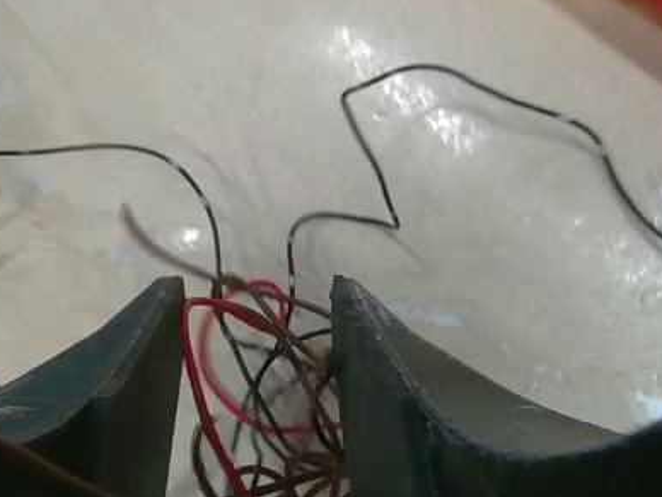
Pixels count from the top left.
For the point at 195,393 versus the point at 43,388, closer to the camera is the point at 43,388.
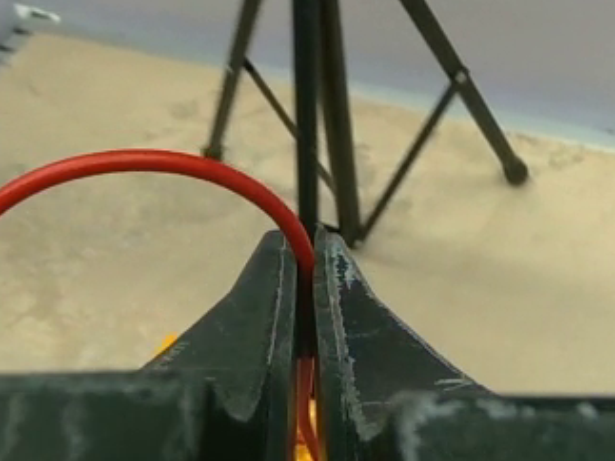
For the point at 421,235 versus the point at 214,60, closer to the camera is the point at 421,235.
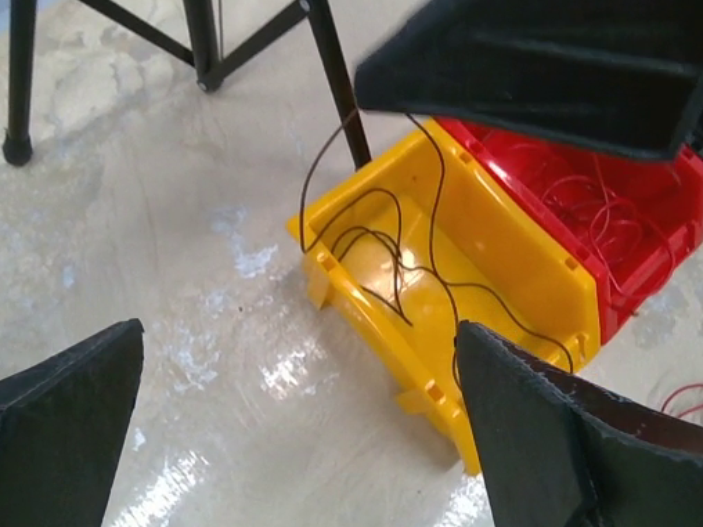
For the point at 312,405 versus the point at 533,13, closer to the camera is the point at 533,13.
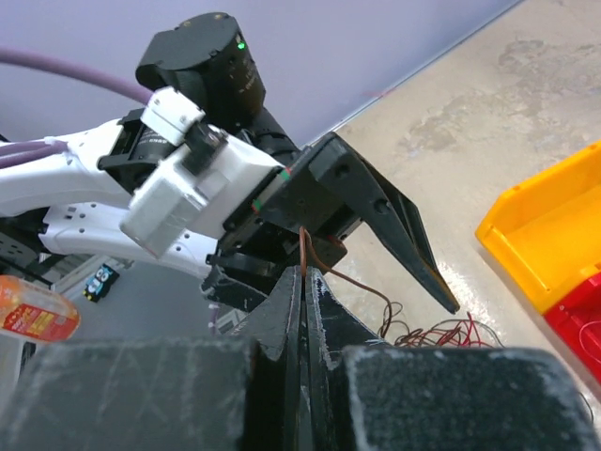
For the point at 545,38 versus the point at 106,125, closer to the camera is the point at 106,125.
